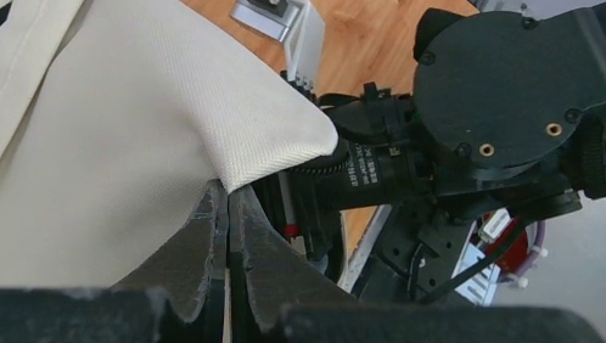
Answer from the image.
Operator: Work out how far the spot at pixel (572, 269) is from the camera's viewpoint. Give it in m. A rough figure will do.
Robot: 0.55 meters
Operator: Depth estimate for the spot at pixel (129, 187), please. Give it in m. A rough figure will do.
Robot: 0.18 meters
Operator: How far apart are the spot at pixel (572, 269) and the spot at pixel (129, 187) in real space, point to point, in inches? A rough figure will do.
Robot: 20 inches
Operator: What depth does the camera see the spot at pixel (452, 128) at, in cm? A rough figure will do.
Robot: 19 centimeters
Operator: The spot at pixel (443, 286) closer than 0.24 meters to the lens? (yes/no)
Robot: no
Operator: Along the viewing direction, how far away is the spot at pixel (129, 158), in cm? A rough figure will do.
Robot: 18 centimeters
